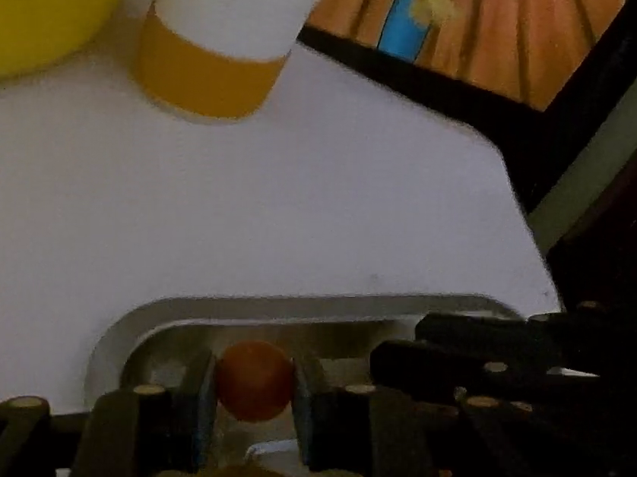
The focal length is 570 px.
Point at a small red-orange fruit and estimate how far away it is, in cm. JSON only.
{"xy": [255, 380], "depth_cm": 12.6}
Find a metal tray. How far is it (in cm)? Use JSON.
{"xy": [173, 322], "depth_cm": 19.2}
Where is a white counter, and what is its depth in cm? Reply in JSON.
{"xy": [97, 219], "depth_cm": 22.7}
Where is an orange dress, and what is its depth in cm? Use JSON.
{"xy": [499, 25], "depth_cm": 70.7}
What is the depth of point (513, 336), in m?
0.180
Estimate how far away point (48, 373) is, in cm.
17.4
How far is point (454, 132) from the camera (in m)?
0.415
